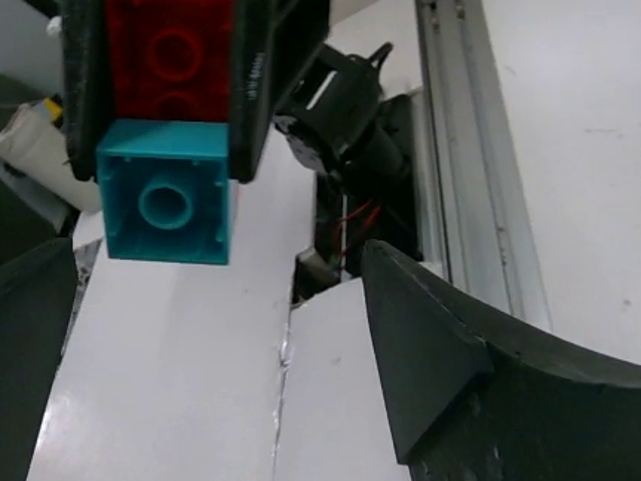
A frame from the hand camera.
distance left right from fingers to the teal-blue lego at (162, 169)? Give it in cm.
1.3 cm to the left

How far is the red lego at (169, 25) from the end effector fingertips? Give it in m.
roughly 0.057 m

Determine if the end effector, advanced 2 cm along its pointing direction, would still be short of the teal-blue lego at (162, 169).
no

